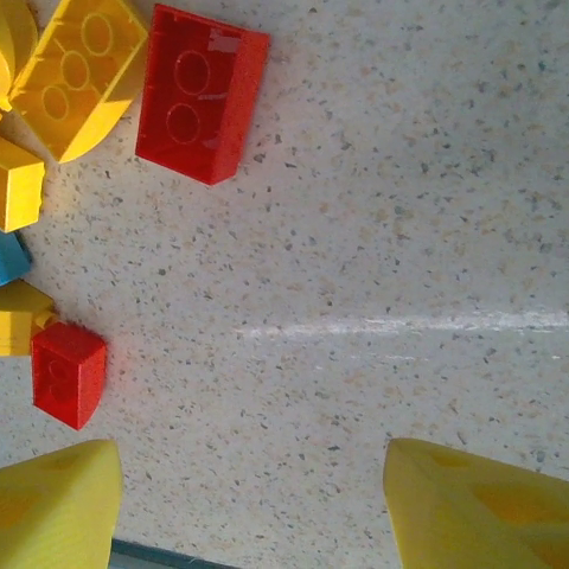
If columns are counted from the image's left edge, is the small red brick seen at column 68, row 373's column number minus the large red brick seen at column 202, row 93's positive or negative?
negative
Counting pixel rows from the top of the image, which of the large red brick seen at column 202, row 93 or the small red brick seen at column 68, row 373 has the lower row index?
the large red brick
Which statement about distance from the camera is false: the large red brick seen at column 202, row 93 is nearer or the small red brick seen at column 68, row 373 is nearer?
the small red brick is nearer
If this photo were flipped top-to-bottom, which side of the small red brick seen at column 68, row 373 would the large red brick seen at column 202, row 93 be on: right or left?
right
